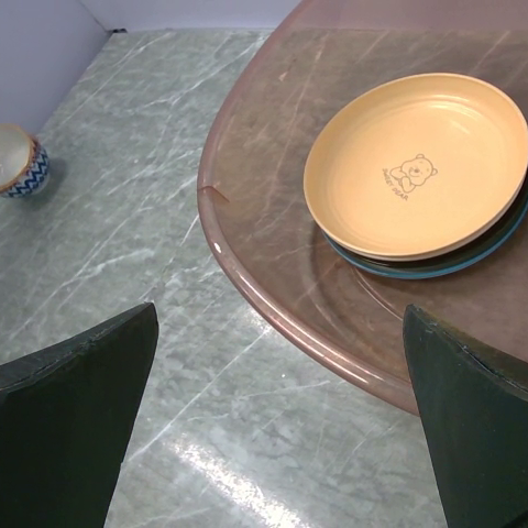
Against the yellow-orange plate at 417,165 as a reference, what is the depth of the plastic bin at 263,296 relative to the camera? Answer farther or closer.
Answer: closer
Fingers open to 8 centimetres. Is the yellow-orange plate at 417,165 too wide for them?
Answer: yes
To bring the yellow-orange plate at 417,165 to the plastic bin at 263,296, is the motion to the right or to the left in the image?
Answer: left
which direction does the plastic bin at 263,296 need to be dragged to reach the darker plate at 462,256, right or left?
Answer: right
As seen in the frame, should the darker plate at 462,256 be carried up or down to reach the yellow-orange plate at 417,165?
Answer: up
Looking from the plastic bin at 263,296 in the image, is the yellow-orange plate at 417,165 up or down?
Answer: up
